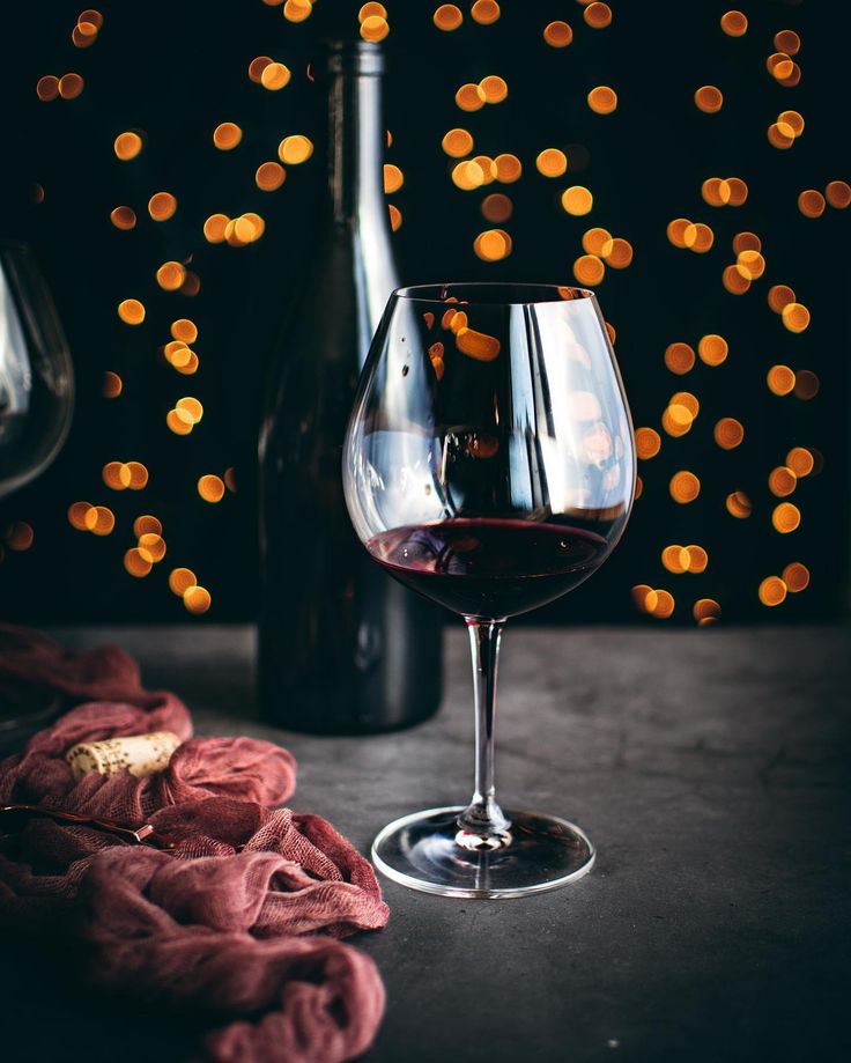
Which is the more distant of the wine bottle at [305, 515] and the wine glass base?
A: the wine glass base
B: the wine bottle
B
Which is larger in absolute terms, the wine glass base or the wine cork?
A: the wine cork
B: the wine glass base
B
Estimate the distance from the camera to the wine cork.
A: 75.8cm
B: 42.0cm
C: 137.0cm
A
From end to end, how long is the wine glass stem?
A: 4.0cm
B: 8.4cm
C: 0.9cm
D: 1.9cm
B
